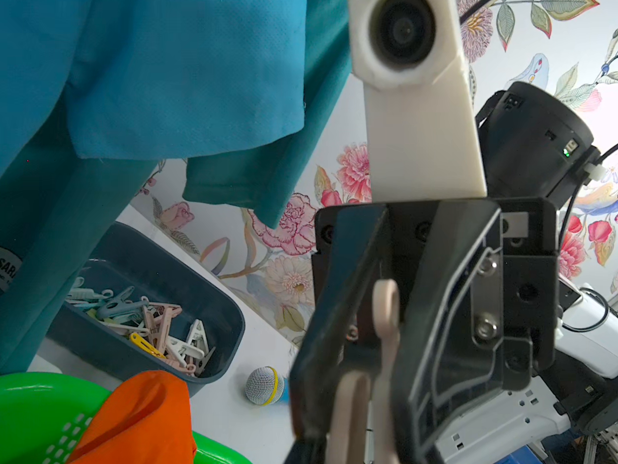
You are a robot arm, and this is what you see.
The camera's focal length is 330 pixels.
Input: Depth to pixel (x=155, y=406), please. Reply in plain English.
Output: Depth: 30.5 cm.
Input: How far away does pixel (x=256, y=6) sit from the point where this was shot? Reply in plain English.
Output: Depth: 17.7 cm.
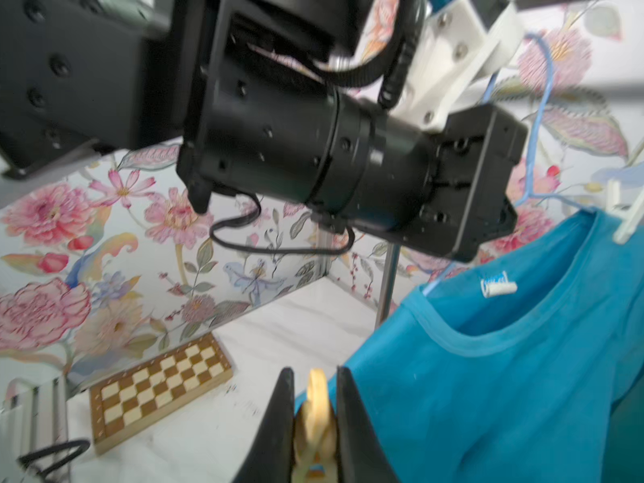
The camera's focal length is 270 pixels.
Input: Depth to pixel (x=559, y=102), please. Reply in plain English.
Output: Depth: 46.6 cm.
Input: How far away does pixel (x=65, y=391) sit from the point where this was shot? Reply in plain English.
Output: Depth: 54.5 cm.
